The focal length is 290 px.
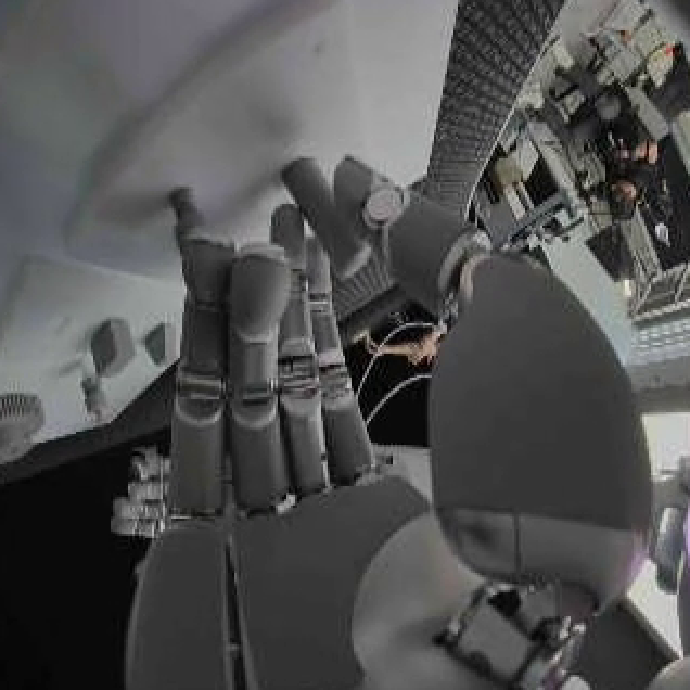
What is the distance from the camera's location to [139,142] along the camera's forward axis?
66 millimetres

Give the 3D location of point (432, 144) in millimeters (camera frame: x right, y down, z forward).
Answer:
(59, -112, 176)

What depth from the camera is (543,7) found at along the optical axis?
86 millimetres

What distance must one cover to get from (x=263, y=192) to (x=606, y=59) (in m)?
2.61

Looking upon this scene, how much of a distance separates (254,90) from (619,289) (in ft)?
11.25

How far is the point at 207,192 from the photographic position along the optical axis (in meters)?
0.10

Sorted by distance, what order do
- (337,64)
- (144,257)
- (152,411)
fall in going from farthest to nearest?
(152,411) > (144,257) > (337,64)

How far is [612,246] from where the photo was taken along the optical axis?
1.96 m

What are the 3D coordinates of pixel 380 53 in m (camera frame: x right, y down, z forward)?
(0.011, -0.087, 0.086)

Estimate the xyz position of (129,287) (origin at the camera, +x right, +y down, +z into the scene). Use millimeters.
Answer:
(-106, -20, 121)

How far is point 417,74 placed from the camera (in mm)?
104

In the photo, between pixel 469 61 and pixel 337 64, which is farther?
pixel 469 61

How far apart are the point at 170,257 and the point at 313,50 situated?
0.311ft

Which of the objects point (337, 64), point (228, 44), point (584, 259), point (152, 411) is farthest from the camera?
point (584, 259)

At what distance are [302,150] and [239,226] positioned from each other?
4.5 cm

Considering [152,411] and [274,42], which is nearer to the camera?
[274,42]

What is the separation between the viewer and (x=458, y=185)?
0.28 m

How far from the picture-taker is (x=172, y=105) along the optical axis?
63mm

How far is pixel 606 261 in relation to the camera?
6.618ft

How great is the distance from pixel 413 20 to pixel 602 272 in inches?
128.67

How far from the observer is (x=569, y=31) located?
1.02m

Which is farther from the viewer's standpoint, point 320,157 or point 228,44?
point 320,157

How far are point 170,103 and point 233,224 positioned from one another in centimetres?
6.7
